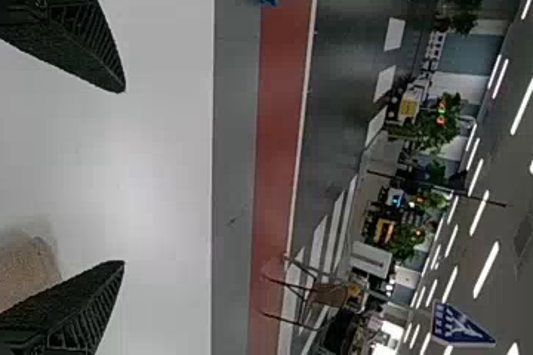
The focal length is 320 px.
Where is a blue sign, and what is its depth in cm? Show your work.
Location: (458, 326)
Edges: (433, 322), (485, 330)
Apparent size = sqrt((485 - 433)^2 + (330 - 322)^2) = 53 px
Real size: about 44.5 cm
Depth = focal length * real size / apparent size = 320 * 44.5 / 53 = 268.7 cm
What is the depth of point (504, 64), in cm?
1057.2
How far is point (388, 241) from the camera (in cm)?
928.0
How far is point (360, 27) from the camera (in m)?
4.18
